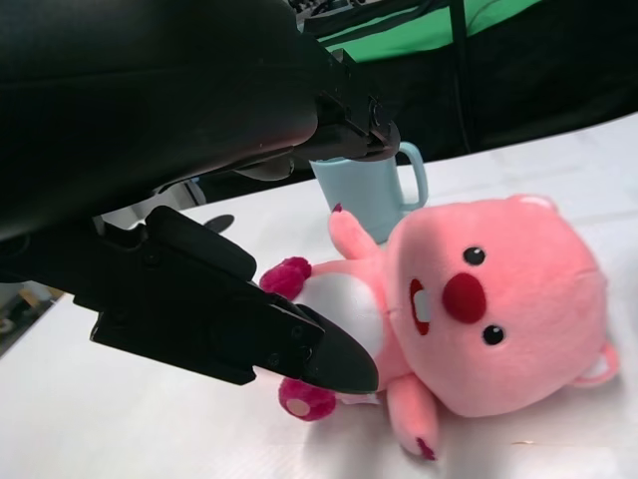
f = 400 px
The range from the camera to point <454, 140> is 77.5 centimetres.
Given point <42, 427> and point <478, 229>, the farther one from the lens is point <42, 427>.
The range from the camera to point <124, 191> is 6.8 centimetres.
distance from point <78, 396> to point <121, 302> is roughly 33.7 centimetres
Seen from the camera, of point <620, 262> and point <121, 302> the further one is point <620, 262>.
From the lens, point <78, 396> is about 34.4 centimetres away.
